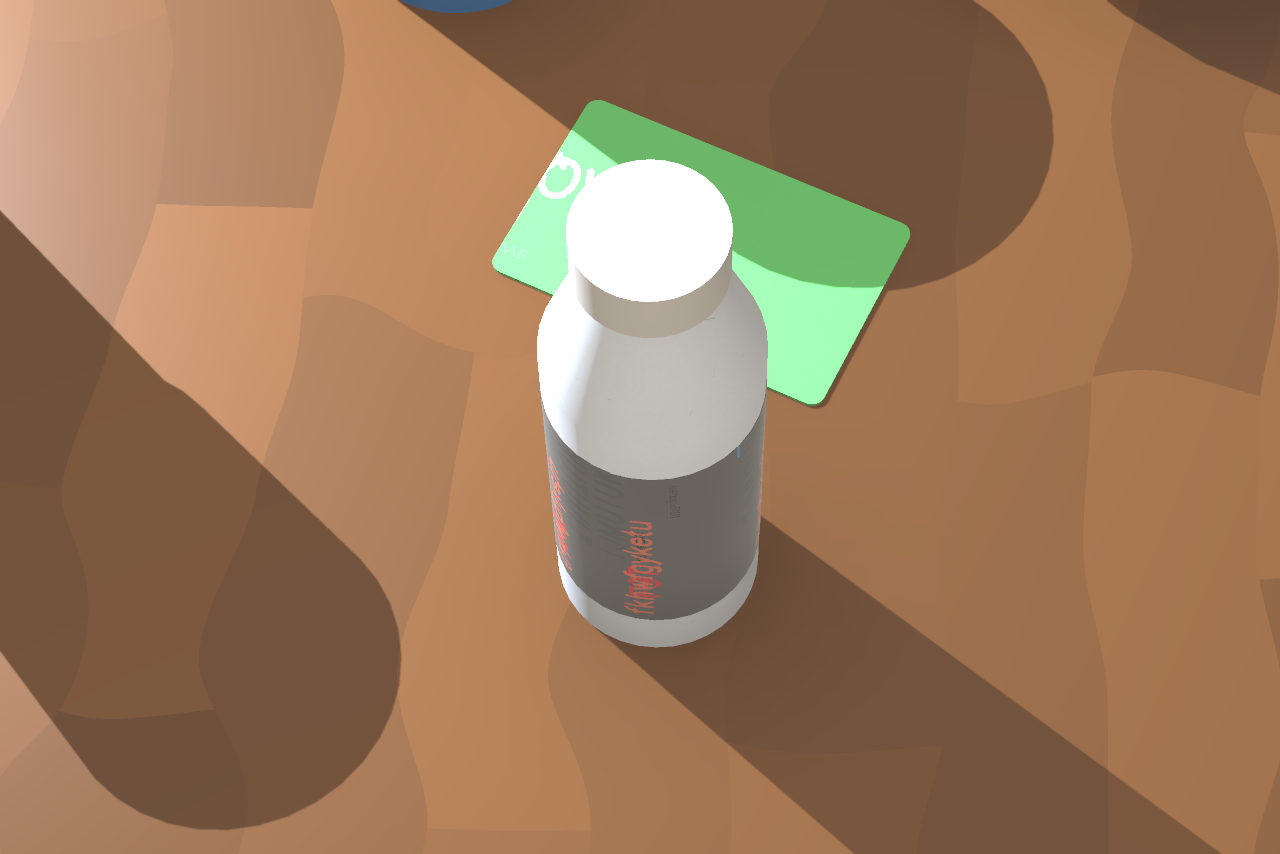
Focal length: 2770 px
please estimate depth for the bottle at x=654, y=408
Somewhere near 51.6 centimetres.
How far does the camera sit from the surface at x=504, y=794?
About 59.2 centimetres.
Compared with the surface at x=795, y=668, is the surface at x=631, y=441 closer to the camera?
Yes
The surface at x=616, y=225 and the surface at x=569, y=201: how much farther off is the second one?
The surface at x=569, y=201 is farther by 16.4 centimetres.
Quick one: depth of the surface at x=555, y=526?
I'd say 59.3 centimetres.
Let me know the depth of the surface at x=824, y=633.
60.9 centimetres, roughly.
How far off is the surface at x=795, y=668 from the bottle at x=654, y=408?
Close to 11.0 centimetres.
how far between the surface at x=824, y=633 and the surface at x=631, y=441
Roughly 10.5 centimetres in a straight line.
